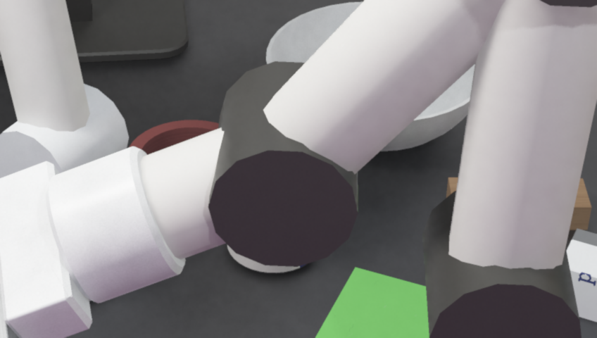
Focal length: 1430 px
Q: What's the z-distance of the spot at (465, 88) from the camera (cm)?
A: About 114.7 cm from the camera.
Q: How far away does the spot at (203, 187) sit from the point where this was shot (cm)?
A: 72.2 cm from the camera.
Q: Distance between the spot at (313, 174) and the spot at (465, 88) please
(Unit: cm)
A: Around 47.0 cm, point to point.
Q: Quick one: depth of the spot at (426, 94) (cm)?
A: Its depth is about 66.4 cm.
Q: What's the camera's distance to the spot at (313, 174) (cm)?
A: I'd say 70.0 cm.
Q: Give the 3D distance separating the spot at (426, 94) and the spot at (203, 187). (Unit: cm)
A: 13.0 cm or so.
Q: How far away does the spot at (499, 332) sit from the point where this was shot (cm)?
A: The depth is 69.7 cm.
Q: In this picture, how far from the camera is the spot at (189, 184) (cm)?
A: That's 72.2 cm.
